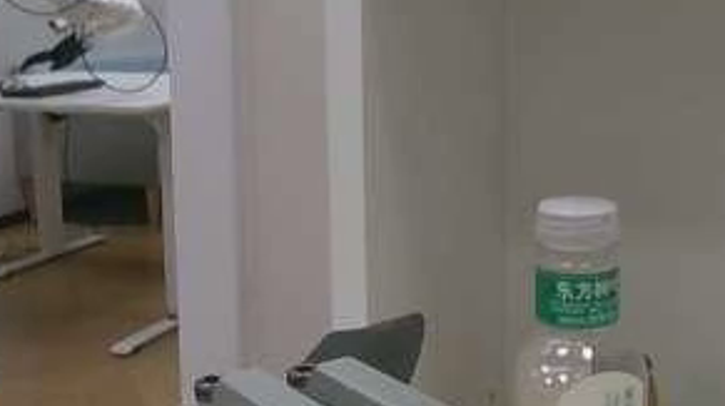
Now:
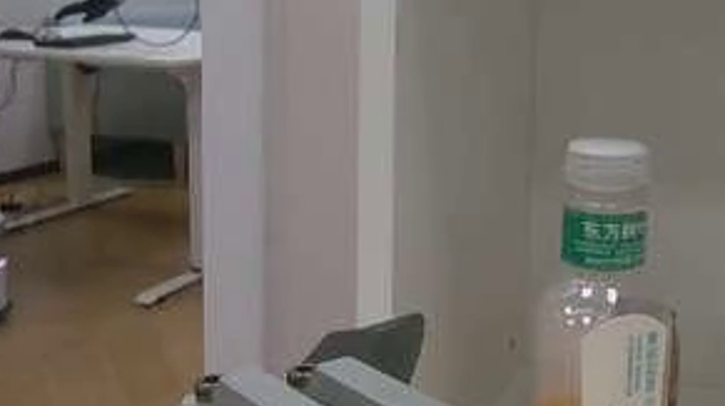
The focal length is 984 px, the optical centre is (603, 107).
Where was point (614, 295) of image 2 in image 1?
[589, 352]
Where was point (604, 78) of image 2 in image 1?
[573, 127]
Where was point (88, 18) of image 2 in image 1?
[55, 66]
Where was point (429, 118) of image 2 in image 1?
[400, 183]
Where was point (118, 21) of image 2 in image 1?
[86, 67]
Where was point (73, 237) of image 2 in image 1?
[46, 288]
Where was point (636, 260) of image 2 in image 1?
[610, 317]
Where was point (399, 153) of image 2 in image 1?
[371, 221]
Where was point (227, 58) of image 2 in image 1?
[197, 119]
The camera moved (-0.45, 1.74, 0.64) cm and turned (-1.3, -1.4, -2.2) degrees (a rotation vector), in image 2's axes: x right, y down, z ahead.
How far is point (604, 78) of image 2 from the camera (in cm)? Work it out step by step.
Match in image 1: (573, 127)
Lens distortion: small
Without the rotation = (573, 127) rotated by (1.3, 1.4, 2.2) degrees = (597, 104)
Shift in y = 104 - 78 = 26 px
Pixels from centre = 104 - 107 = -3 px
Depth = (focal length * move down - pixels from centre * move ahead) / shift = (984 * 1.74 - (-3) * 0.64) / 26 = (1712.16 - (-1.92)) / 26 = 1714.08 / 26 = 65.9 cm
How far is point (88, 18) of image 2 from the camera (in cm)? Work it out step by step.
Match in image 1: (55, 66)
Lens distortion: small
Without the rotation = (55, 66) rotated by (1.3, 1.4, 2.2) degrees = (88, 24)
Shift in y = 24 - 18 = 6 px, too small to triangulate
Depth: about 305.1 cm
